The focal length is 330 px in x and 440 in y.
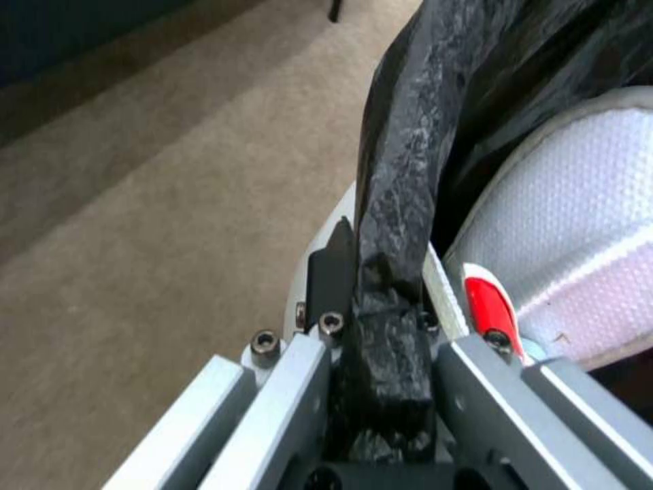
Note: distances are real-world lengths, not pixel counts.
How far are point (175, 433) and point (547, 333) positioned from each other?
201mm

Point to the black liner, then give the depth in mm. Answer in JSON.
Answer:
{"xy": [398, 184], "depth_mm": 90}

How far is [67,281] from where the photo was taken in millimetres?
410

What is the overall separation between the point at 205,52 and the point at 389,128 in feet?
2.037

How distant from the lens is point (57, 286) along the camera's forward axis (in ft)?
1.327

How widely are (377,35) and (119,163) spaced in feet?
1.953

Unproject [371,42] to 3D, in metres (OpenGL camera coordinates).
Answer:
(0.107, 0.350, -0.772)

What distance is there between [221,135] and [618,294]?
20.83 inches

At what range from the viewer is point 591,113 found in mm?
167

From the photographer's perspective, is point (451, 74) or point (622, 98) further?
point (622, 98)

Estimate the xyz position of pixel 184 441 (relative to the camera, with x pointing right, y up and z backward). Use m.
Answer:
(-0.028, -0.029, -0.065)

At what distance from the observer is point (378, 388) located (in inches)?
3.08

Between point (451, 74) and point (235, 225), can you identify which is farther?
point (235, 225)

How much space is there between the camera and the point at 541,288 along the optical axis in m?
0.187

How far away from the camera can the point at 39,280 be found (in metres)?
0.401

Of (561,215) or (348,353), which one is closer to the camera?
(348,353)

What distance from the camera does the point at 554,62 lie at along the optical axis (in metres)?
0.156

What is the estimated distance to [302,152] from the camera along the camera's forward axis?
597 mm
